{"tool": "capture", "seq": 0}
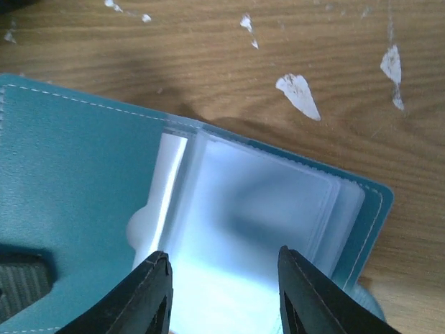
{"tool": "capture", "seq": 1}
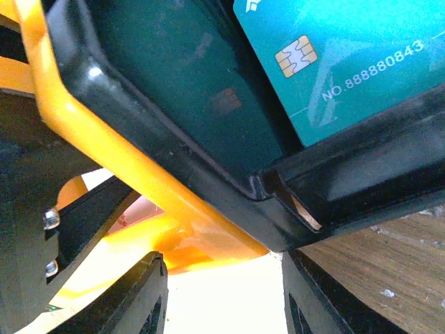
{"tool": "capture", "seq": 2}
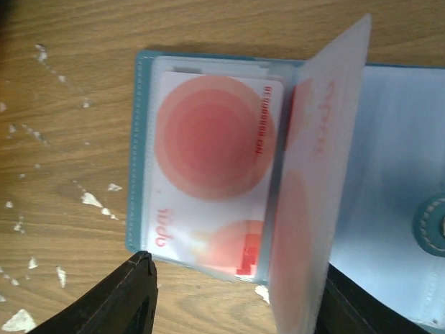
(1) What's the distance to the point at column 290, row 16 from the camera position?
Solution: Approximately 11.8 cm
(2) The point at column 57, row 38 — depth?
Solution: Approximately 15.6 cm
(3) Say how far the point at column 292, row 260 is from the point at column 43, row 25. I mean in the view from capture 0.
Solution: Approximately 17.5 cm
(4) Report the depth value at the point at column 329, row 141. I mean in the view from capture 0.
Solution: Approximately 11.2 cm
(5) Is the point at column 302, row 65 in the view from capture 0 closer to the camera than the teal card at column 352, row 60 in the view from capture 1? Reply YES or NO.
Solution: NO
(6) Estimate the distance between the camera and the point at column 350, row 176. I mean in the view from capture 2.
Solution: Approximately 10.6 cm
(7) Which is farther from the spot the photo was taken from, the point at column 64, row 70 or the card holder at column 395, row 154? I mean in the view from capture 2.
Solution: The point at column 64, row 70
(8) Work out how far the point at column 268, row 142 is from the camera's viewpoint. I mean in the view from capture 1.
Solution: Approximately 7.6 cm
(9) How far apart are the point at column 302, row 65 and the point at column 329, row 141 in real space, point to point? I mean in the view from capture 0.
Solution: Approximately 3.2 cm
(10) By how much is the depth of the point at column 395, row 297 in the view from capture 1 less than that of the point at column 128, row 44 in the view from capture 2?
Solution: 5.6 cm
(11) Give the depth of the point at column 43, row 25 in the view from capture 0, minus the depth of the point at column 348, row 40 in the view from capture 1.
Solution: 7.7 cm
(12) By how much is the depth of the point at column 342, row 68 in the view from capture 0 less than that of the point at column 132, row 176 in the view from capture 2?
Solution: 3.7 cm
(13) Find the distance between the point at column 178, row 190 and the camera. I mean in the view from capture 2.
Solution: Approximately 12.6 cm
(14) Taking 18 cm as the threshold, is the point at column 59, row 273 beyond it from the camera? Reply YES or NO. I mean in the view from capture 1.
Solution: NO
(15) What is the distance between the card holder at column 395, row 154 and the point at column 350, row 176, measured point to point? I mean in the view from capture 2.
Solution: Approximately 1.7 cm
